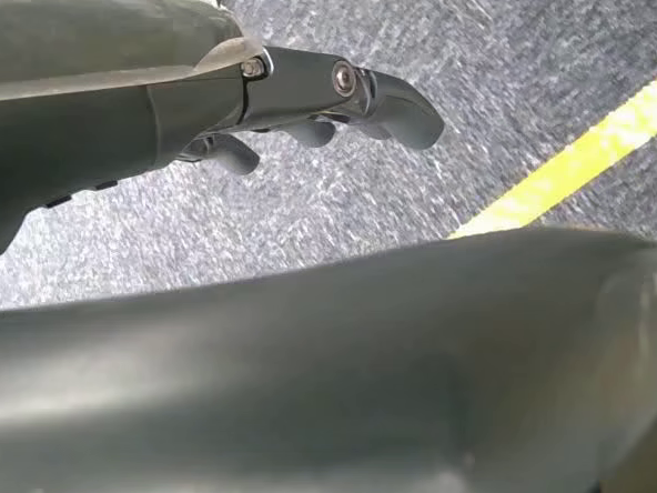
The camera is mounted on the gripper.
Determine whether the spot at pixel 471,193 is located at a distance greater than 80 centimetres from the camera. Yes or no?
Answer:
No
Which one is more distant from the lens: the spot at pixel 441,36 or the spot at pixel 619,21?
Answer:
The spot at pixel 441,36
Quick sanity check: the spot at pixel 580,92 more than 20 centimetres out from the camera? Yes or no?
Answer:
Yes
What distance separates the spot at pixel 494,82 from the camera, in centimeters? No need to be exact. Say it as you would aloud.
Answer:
Thirty-eight centimetres
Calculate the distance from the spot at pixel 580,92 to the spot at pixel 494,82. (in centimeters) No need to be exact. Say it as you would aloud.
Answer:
Six centimetres
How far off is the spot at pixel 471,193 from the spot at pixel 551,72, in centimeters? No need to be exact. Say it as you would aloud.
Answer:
Eleven centimetres
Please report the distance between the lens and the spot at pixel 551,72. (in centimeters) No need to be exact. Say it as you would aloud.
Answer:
Thirty-six centimetres
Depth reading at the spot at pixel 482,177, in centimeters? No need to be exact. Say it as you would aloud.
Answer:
Forty centimetres
